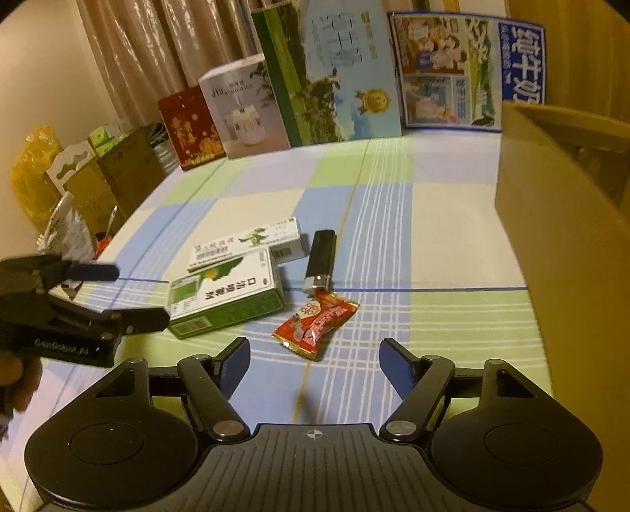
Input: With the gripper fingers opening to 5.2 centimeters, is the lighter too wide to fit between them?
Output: No
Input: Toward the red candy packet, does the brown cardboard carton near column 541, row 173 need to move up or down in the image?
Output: Down
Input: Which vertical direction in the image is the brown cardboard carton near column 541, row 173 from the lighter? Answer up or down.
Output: Up
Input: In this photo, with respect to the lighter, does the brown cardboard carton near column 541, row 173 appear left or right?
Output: Right
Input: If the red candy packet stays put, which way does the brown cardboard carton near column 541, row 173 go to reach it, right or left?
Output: Left
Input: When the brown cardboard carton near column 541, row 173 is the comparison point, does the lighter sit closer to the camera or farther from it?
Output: Farther
